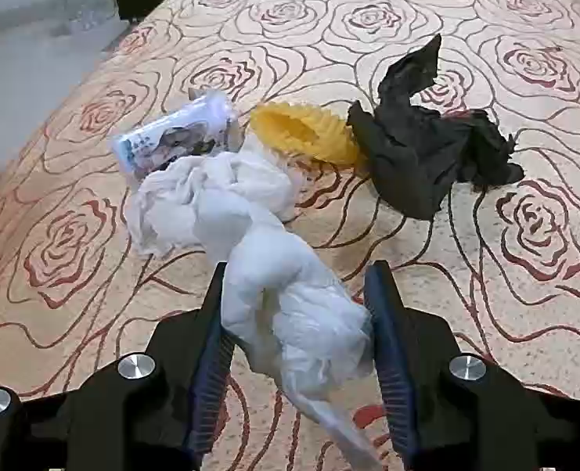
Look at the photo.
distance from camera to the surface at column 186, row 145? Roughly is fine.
25 cm, roughly.
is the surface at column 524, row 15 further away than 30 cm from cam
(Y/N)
Y
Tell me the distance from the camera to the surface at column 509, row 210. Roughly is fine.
Its depth is about 23 cm.
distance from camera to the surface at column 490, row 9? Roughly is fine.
The camera is 41 cm from the surface at column 490, row 9.
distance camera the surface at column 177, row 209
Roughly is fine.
23 cm.
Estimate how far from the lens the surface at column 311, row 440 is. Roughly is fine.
It's 17 cm away.
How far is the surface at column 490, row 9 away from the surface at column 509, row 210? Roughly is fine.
My estimate is 29 cm.
